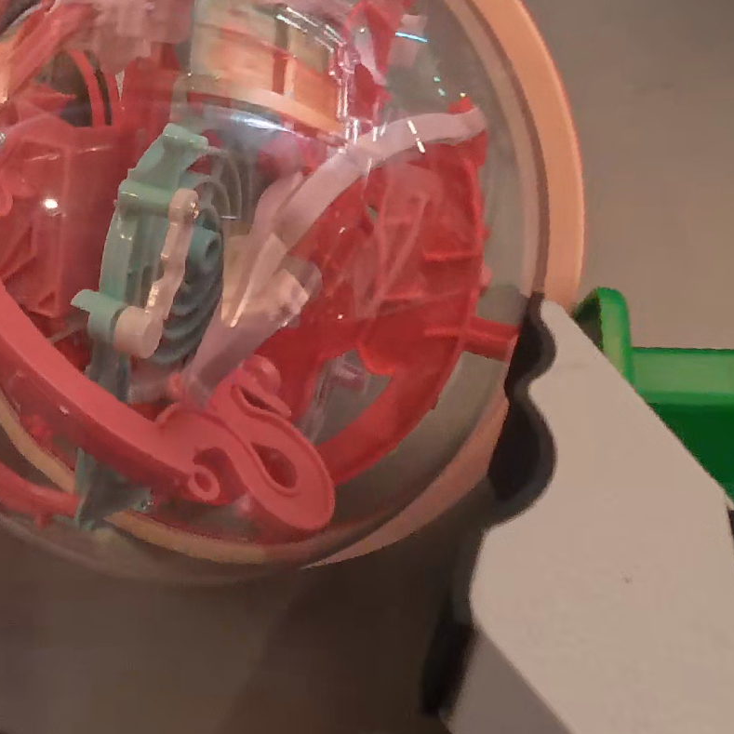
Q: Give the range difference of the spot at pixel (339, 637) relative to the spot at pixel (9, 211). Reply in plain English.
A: The front-to-back separation from the spot at pixel (9, 211) back to the spot at pixel (339, 637) is 10.4 centimetres.
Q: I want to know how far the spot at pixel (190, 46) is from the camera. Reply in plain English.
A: The camera is separated from the spot at pixel (190, 46) by 12.3 centimetres.
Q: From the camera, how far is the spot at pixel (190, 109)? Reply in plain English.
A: In camera coordinates, the spot at pixel (190, 109) has a depth of 12.1 centimetres.
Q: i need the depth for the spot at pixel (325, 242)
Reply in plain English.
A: The depth of the spot at pixel (325, 242) is 12.8 centimetres.
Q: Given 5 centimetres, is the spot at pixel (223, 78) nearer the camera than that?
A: No
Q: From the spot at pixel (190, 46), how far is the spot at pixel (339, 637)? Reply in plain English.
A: The distance from the spot at pixel (190, 46) to the spot at pixel (339, 637) is 16.5 centimetres.
